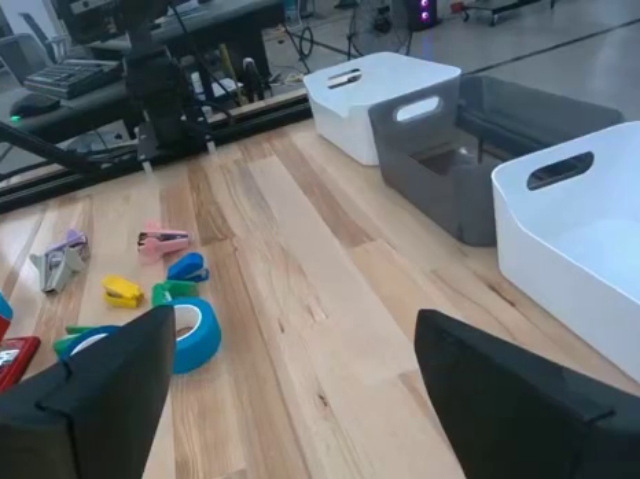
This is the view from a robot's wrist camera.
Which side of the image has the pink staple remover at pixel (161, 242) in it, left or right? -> left
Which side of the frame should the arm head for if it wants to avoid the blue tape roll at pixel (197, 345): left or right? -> right
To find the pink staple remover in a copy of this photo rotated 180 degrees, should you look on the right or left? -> right
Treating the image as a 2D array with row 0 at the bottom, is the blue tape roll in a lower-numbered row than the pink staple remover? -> yes
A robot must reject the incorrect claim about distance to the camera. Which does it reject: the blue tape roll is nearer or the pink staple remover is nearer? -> the pink staple remover is nearer
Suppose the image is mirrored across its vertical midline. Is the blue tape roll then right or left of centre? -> right
